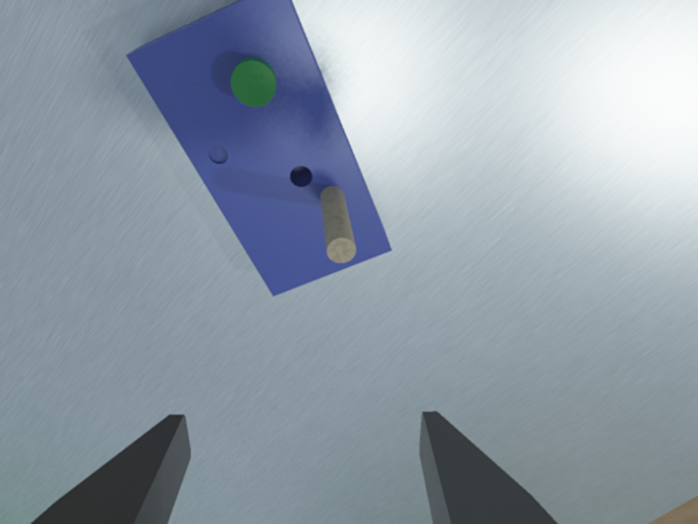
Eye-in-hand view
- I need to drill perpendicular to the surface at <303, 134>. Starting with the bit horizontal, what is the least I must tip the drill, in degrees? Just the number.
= 90
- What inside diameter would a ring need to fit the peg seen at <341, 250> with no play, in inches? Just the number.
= 0.6
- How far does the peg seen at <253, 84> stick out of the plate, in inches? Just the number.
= 0.4
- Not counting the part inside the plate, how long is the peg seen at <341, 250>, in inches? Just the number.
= 2.4
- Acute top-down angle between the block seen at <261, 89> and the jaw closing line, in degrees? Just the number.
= 68
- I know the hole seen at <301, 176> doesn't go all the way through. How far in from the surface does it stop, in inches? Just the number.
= 0.8
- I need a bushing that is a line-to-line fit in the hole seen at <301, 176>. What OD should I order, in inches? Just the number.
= 0.5
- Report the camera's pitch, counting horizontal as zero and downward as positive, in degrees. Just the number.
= 57
